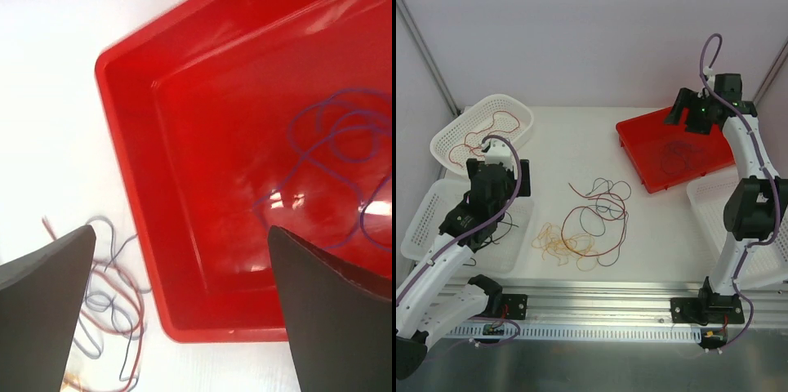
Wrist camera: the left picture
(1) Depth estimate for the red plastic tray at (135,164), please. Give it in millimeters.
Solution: 318 mm
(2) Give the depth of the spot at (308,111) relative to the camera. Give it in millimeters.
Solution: 315 mm
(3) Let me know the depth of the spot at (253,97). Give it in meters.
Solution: 0.334 m
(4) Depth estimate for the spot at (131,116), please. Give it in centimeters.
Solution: 33.0 cm
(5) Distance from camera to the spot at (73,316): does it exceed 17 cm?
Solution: No
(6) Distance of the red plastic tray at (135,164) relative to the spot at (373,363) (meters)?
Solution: 0.276 m
